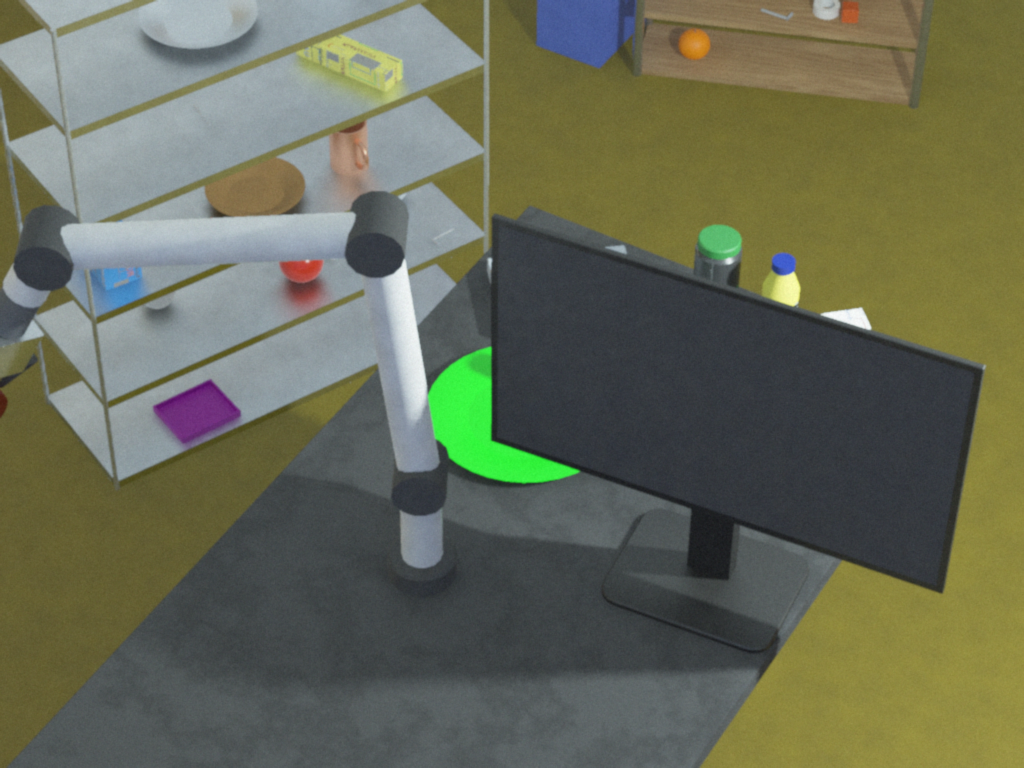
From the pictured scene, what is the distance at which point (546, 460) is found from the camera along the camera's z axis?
3.302 metres

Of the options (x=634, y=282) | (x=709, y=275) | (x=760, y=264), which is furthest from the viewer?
(x=760, y=264)

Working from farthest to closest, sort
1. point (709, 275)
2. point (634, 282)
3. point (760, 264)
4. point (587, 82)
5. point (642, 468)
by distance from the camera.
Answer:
point (587, 82)
point (760, 264)
point (709, 275)
point (642, 468)
point (634, 282)

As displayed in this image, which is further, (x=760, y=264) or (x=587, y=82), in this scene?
(x=587, y=82)

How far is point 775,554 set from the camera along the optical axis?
3.185 metres

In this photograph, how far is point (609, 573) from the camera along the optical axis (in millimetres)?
3161

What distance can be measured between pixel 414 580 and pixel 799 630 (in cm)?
124.2

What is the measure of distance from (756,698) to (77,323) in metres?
1.314

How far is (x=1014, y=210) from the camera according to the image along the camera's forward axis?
4.977m

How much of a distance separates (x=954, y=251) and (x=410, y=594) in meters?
2.054

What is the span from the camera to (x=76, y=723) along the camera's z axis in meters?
2.999

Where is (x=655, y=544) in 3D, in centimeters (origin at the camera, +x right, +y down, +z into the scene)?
(17.6, 19.7, 319.6)

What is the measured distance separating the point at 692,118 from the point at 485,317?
176.9 cm

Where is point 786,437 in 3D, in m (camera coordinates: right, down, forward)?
(0.310, 0.060, 2.939)

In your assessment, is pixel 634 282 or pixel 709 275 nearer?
pixel 634 282

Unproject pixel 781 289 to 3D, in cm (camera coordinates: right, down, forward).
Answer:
(35.0, -12.3, 337.4)

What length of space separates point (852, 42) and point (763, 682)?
173.5cm

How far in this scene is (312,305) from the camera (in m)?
4.459

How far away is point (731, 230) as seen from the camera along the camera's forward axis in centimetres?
342.5

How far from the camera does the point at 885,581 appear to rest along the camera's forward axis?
4285mm

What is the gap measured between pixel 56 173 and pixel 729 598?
1.514 meters

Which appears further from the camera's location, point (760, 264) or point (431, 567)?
point (760, 264)

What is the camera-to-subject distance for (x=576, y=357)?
300.5 cm
